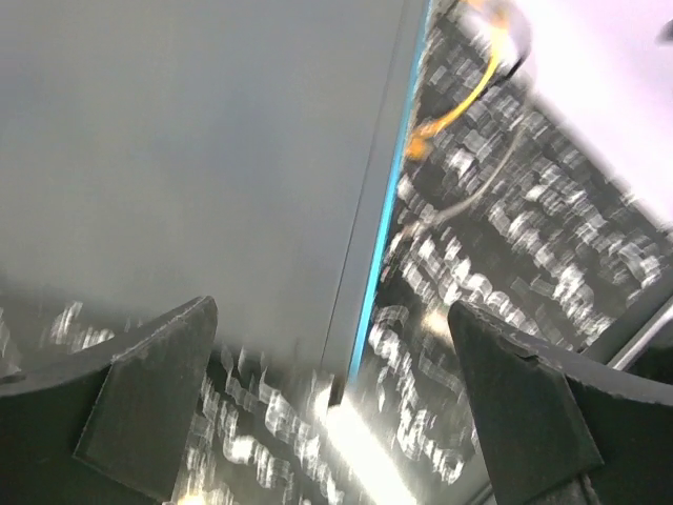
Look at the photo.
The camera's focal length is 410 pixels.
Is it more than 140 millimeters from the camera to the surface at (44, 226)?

yes

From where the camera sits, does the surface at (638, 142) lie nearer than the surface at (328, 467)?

no

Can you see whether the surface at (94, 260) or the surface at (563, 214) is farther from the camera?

Probably the surface at (563, 214).

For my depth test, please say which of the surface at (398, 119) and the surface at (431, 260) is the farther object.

Probably the surface at (431, 260).

